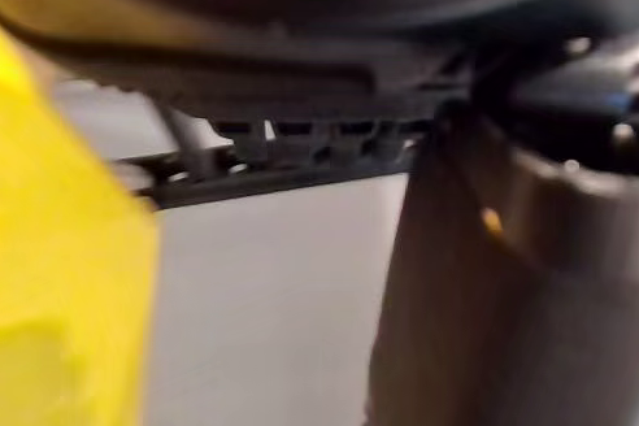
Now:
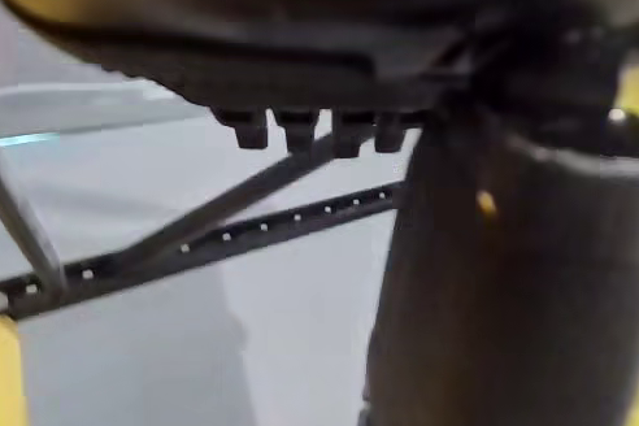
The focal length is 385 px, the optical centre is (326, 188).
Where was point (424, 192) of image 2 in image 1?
on the gripper
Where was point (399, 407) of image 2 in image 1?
on the gripper
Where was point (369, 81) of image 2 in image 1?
on the gripper
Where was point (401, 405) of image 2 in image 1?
on the gripper
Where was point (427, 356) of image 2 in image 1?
on the gripper
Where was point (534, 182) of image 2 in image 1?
on the gripper
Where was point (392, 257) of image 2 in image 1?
on the gripper
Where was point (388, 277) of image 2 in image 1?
on the gripper
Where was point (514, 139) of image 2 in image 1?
on the gripper
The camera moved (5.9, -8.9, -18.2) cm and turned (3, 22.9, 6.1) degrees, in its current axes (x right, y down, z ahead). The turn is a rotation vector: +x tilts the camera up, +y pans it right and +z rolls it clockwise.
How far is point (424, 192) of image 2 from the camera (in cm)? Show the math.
Match in image 1: it moves with the camera, so can't triangulate
Estimated depth ≈ 6.0 cm
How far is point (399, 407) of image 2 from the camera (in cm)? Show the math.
Match in image 1: it moves with the camera, so can't triangulate
Estimated depth ≈ 6.7 cm
